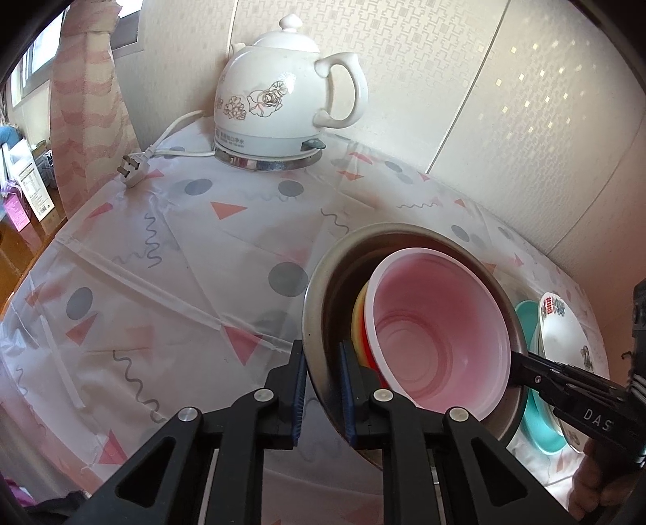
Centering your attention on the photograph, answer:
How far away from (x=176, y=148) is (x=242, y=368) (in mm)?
304

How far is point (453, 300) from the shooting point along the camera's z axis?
168 millimetres

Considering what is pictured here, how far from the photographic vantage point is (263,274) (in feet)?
0.607

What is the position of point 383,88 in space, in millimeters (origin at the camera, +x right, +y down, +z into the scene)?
(95, -296, 285)

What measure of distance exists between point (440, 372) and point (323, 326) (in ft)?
0.351

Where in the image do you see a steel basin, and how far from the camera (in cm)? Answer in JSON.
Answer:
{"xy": [323, 283], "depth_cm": 13.1}

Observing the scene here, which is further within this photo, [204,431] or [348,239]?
[348,239]

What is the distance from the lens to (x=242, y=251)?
192 millimetres

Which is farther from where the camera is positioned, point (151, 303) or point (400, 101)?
point (400, 101)

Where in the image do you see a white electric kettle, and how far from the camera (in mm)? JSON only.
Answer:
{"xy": [283, 101], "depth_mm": 203}

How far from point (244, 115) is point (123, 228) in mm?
167

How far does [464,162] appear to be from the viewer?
34.5 centimetres

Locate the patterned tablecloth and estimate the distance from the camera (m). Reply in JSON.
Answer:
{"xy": [162, 263], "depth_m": 0.168}

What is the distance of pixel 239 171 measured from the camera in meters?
0.254

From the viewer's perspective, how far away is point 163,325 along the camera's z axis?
0.143 meters

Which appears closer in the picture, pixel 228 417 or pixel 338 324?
pixel 228 417

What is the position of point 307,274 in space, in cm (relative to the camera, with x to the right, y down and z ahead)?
(-1.1, -0.6, 19.4)

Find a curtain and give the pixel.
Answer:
[89,101]

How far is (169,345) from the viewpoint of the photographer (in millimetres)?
137

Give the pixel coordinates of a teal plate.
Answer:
[537, 416]

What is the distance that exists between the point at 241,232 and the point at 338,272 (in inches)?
4.22

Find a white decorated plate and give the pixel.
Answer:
(565, 327)

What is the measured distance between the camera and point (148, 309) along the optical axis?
0.145 metres
